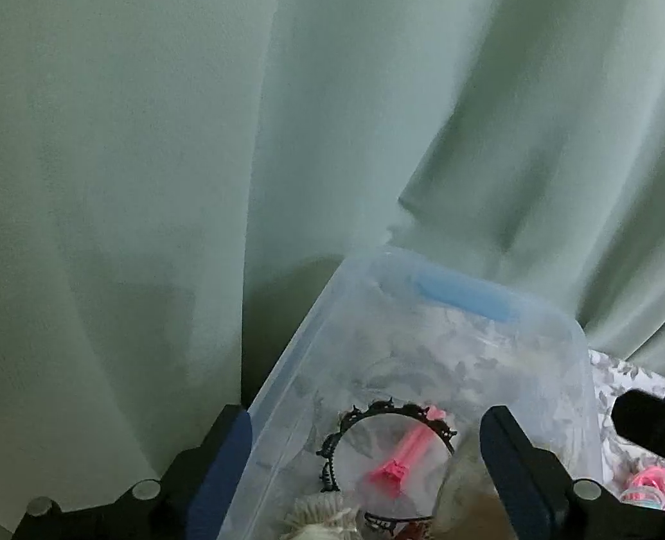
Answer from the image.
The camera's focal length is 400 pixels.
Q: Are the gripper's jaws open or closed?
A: The gripper's jaws are open.
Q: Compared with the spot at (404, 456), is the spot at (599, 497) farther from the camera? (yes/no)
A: No
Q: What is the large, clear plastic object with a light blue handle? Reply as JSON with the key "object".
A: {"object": "storage bin"}
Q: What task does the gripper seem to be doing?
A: It seems to be reaching into a bin to pick up or put down small items.
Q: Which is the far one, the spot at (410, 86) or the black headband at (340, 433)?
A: black headband at (340, 433)
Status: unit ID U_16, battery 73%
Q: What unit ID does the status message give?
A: The unit ID is U_16.
